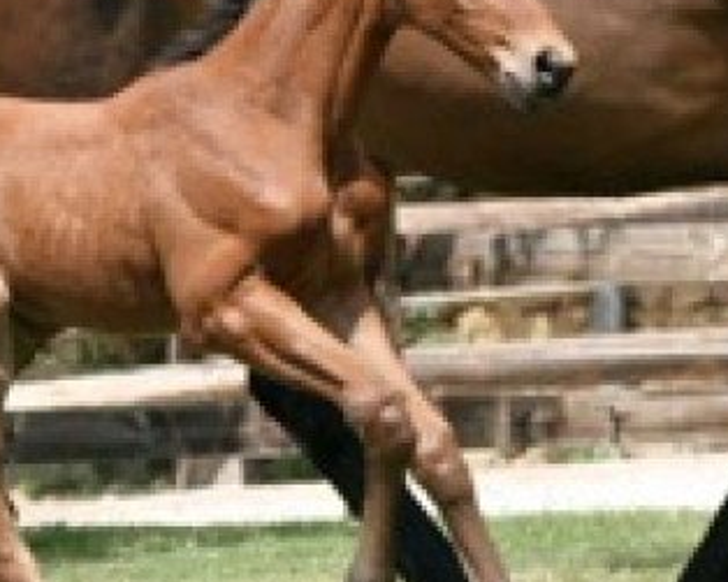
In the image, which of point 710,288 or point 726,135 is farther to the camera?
point 710,288

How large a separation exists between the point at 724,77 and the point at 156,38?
68.2 inches

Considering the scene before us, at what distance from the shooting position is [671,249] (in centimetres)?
3555

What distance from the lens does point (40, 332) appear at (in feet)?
47.0

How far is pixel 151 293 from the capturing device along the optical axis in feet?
44.7

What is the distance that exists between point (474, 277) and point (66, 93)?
20.5 metres

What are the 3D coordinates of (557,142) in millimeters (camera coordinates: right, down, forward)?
(381, -292, 15873)

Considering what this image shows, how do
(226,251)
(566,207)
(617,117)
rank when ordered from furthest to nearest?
(566,207) > (617,117) > (226,251)

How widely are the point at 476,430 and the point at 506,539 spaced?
25.6 ft

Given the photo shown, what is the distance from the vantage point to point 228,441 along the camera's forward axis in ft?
101

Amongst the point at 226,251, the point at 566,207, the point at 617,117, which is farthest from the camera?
the point at 566,207

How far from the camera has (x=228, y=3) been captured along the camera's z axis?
14163 mm

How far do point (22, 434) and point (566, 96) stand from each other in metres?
13.7

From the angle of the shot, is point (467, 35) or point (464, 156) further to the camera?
point (464, 156)

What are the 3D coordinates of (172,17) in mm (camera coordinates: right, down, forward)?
(-403, -576, 16981)

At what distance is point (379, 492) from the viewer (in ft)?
44.3

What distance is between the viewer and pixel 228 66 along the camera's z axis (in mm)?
13780

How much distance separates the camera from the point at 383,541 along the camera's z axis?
13626mm

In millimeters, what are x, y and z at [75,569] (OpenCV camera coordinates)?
(-898, 866, 25100)

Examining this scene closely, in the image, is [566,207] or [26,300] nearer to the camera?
[26,300]

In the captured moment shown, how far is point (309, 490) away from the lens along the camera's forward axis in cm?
3303

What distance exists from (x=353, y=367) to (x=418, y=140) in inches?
114

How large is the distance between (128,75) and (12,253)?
138 inches
